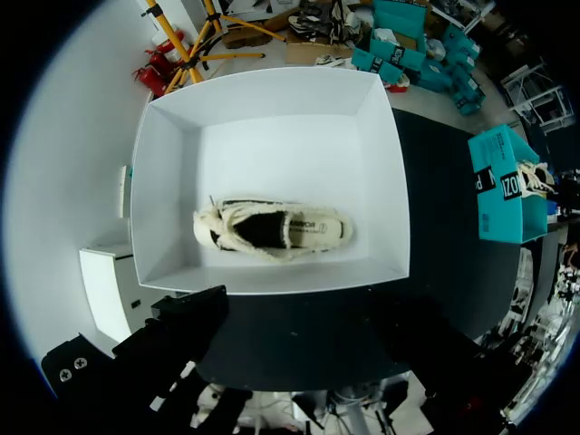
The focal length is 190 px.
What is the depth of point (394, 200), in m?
0.232
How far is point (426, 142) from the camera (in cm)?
34.3
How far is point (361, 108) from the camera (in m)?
0.297
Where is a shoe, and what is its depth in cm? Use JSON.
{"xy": [268, 230], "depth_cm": 28.0}
